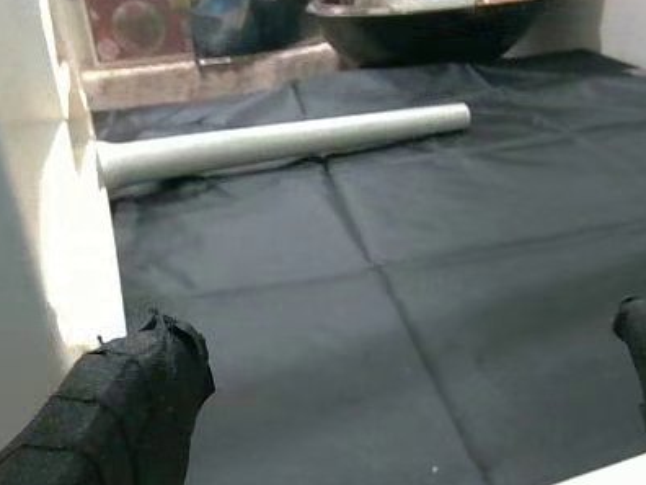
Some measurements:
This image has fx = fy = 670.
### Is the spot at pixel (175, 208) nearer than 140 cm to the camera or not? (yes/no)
Yes.

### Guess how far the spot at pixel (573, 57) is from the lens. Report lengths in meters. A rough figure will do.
Close to 0.90 m.

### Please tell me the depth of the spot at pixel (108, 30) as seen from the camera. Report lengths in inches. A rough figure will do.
Estimated at 47 in.

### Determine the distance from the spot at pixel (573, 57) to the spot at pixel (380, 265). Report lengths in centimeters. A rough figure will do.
Straight line: 62 cm.

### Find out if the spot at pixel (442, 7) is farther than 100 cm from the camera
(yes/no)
No.

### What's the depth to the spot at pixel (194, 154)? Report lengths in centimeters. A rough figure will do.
Looks like 61 cm.

